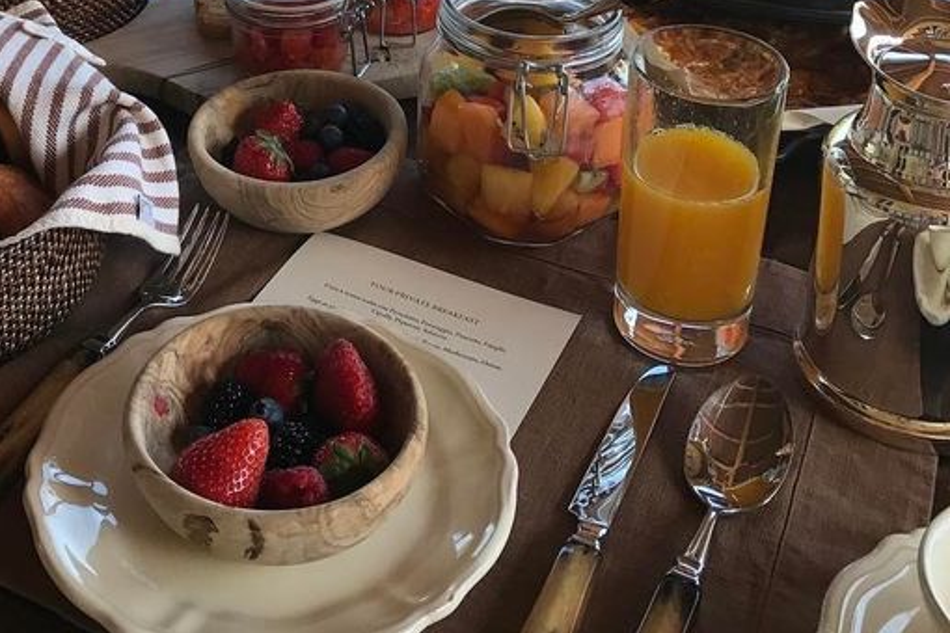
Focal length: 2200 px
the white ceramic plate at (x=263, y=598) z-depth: 98.6 centimetres.
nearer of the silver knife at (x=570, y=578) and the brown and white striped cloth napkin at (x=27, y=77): The silver knife.
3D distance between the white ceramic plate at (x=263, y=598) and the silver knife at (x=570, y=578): 13.9 centimetres.
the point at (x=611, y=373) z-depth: 111.5 centimetres.
